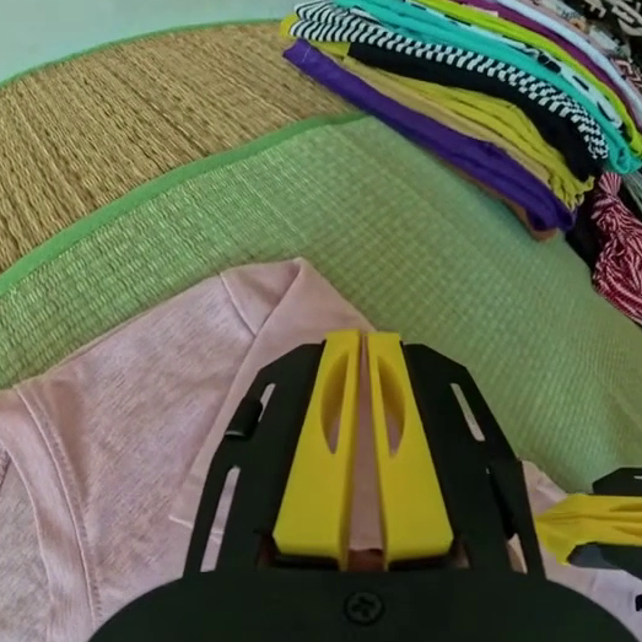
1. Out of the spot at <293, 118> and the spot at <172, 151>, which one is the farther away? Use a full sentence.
Seen from the camera, of the spot at <293, 118> and the spot at <172, 151> the further one is the spot at <293, 118>.
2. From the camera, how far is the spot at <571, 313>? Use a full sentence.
Along the camera's viewing axis, the spot at <571, 313> is 366 millimetres out.
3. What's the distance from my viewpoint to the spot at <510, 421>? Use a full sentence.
In this image, the depth of the spot at <510, 421> is roughly 265 millimetres.
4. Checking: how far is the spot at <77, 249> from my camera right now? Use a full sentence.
Looking through the camera, the spot at <77, 249> is about 224 millimetres away.
